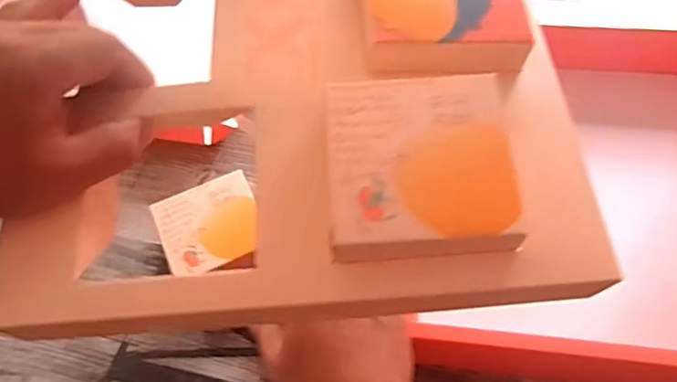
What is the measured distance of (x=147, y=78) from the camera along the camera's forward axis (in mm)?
307

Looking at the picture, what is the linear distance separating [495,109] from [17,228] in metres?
0.241

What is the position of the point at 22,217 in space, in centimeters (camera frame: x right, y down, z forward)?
(-15.4, 1.3, 27.8)

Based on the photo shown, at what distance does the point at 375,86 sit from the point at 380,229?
0.075 metres

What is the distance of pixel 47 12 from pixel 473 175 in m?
0.251

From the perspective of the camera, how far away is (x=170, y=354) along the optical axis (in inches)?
18.70

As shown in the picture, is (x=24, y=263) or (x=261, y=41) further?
(x=261, y=41)

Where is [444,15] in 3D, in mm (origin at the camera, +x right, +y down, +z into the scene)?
(56, -93, 303)

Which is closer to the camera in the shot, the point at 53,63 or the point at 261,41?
the point at 53,63

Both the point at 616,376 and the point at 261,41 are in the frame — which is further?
the point at 616,376

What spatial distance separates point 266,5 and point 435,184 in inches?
6.16

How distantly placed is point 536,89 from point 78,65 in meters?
0.233

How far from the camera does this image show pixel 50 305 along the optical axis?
27.5 centimetres

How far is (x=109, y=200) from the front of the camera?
29.9 cm

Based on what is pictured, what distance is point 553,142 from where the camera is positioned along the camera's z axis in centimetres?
29.2

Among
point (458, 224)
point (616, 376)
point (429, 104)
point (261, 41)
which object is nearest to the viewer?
point (458, 224)

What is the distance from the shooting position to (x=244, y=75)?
0.311 metres

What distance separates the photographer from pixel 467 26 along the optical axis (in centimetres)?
30.1

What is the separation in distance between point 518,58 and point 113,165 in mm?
217

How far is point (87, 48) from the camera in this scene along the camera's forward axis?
0.271 m

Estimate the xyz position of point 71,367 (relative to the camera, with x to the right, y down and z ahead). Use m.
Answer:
(-0.222, 0.147, 0.475)

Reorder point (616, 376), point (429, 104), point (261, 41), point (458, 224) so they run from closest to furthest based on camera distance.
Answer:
point (458, 224) < point (429, 104) < point (261, 41) < point (616, 376)

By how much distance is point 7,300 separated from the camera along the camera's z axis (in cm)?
27.6
